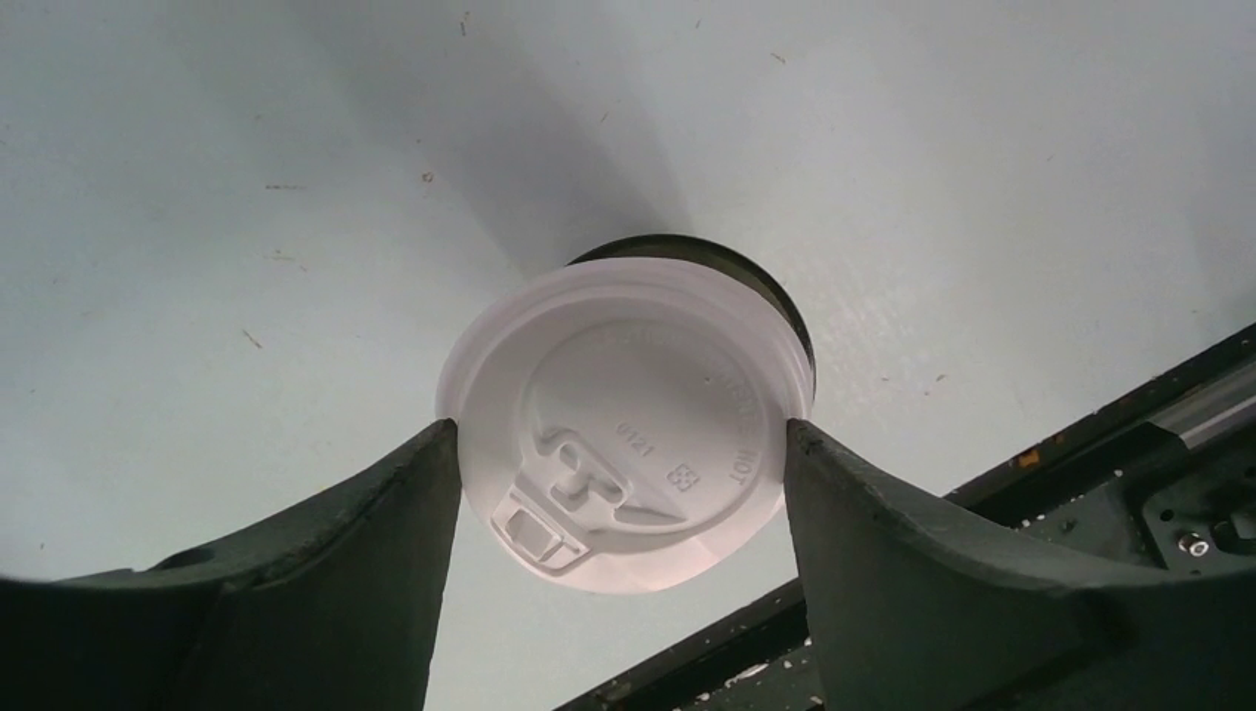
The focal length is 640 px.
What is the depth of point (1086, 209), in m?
0.262
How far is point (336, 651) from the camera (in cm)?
8.2
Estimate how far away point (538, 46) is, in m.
0.240
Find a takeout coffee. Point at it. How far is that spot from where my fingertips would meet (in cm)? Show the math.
Where the fingertips would meet: at (624, 434), depth ~ 14.9 cm
Takeout coffee: at (637, 400), depth ~ 15.1 cm
Forward = object depth - fingertip depth = 15.1 - 14.9 = 0.2 cm
Right of the fingertips ~ 0.3 cm
Down from the fingertips ~ -0.8 cm
Distance = sqrt(forward**2 + right**2 + down**2) = sqrt(0.2**2 + 0.3**2 + (-0.8)**2) = 0.9 cm
